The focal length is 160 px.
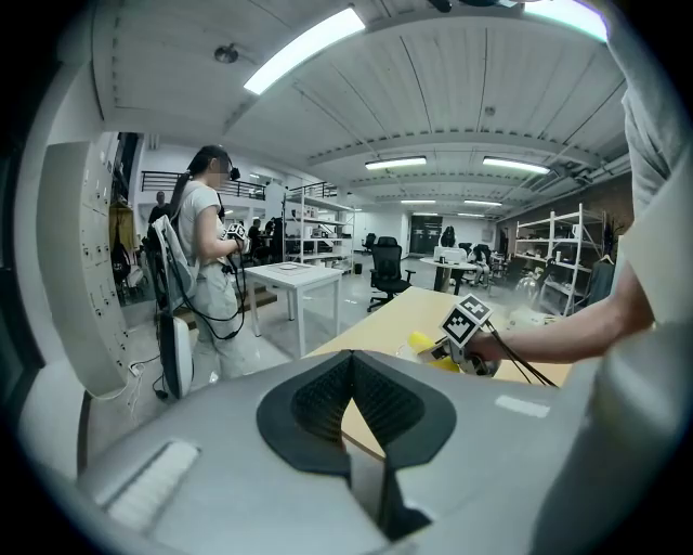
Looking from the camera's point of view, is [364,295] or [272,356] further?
[364,295]

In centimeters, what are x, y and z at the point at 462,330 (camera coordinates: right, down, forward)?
(21.6, 10.8, 26.3)

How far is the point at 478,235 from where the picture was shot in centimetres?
477.3

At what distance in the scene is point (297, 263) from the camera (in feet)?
5.533

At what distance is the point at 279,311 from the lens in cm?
221.1

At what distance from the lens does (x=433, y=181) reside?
141.95 inches

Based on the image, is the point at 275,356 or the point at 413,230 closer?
the point at 275,356

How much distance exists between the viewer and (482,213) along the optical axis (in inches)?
176.04

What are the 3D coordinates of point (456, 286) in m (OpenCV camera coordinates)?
(1.864, 0.236, 2.531)

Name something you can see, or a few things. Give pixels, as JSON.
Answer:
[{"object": "corn cob", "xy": [425, 347]}]

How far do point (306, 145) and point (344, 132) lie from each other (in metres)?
0.860

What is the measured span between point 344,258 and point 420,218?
305.5cm

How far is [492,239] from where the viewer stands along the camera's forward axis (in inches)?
179.01

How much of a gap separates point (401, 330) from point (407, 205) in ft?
18.678

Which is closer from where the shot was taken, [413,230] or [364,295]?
[364,295]

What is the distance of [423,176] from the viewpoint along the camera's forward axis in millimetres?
3684

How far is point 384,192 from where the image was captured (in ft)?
16.486

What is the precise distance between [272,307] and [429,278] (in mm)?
3968
